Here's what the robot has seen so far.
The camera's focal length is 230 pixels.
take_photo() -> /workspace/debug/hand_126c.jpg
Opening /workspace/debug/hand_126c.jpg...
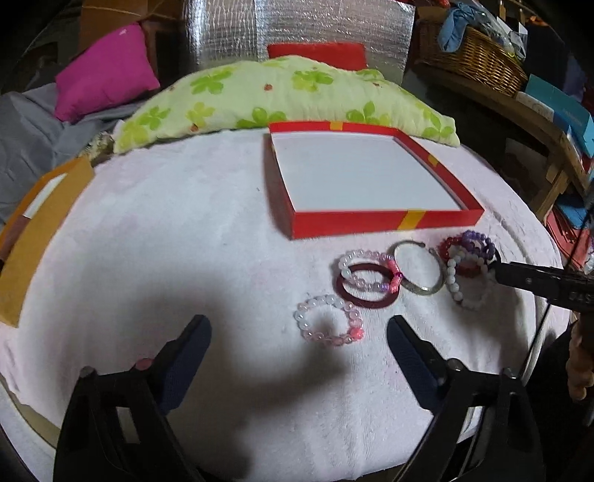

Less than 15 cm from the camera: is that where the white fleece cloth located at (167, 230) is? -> no
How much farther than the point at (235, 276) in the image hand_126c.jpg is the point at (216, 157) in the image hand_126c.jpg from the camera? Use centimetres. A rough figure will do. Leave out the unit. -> 13
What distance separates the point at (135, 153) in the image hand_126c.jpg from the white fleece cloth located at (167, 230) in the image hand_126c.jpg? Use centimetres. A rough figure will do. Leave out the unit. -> 33
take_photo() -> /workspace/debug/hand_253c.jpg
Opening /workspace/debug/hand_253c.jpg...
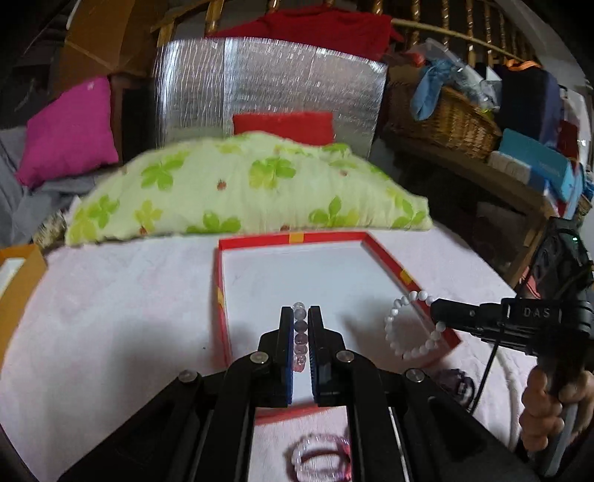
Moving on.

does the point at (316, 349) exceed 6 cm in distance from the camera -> yes
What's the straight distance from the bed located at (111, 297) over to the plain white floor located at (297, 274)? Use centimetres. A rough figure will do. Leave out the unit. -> 28
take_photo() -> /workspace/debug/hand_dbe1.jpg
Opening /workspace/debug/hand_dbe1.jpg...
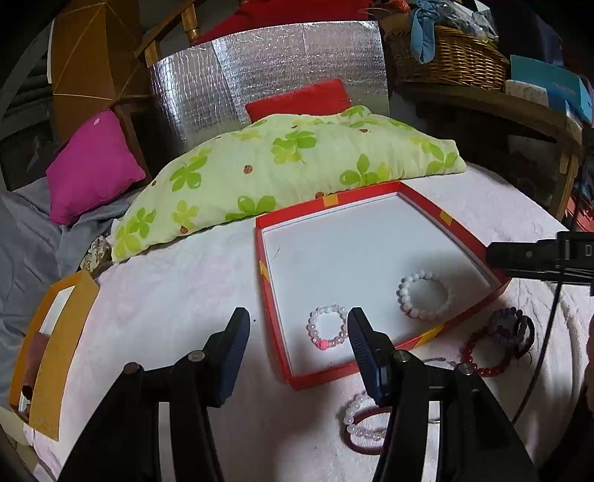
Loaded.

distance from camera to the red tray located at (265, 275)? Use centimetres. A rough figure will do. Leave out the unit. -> 26
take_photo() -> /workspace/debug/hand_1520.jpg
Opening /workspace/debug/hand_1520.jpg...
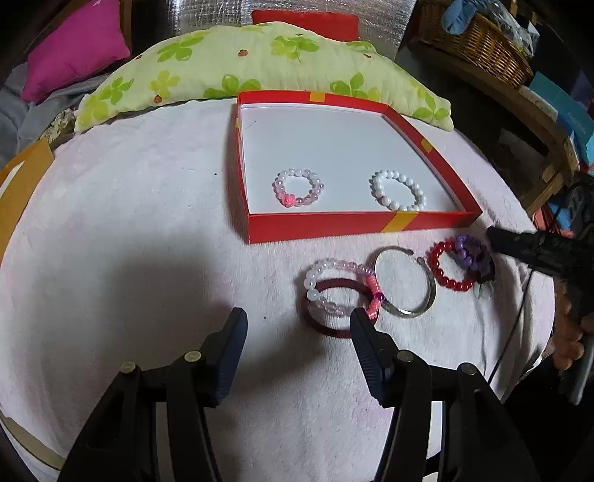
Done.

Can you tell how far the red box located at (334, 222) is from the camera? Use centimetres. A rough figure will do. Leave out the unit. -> 17
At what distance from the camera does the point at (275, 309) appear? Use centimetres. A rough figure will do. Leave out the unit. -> 15
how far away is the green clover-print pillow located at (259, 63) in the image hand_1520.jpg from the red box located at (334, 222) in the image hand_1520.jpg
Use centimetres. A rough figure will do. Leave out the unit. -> 35
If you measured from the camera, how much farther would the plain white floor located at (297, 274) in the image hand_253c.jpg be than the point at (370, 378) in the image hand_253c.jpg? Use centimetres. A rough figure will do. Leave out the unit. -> 26
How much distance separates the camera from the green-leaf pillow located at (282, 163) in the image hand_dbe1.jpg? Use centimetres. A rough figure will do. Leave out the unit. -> 41
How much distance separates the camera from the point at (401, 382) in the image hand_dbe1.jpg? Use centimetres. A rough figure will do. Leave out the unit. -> 6
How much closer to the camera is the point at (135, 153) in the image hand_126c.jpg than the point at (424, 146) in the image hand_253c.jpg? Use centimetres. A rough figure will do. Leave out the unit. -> 30
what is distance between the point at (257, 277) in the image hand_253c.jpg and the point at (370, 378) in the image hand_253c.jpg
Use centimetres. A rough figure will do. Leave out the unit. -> 26
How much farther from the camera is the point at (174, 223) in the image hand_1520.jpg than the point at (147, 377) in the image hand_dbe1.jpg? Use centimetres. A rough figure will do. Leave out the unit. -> 10
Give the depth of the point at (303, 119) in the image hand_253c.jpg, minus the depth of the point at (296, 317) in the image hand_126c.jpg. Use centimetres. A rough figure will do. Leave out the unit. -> 64
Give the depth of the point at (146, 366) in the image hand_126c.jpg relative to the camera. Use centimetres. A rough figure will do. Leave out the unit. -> 6
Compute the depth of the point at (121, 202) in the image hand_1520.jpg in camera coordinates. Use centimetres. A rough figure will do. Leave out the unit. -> 17
